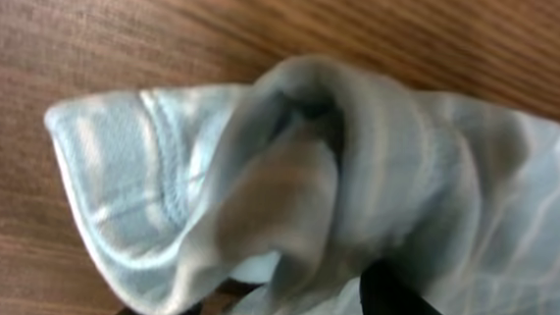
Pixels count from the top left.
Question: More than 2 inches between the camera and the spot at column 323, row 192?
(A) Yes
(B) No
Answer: (A)

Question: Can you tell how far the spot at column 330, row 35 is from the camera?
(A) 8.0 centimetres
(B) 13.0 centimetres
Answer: (A)

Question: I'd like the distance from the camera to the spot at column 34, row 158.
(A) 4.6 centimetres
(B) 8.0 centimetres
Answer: (B)

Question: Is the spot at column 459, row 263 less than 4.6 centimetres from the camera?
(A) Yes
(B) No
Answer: (B)

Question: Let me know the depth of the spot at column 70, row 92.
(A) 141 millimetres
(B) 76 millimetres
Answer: (B)

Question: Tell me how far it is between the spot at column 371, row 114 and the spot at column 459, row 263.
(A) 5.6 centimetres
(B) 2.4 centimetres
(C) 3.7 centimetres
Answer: (A)

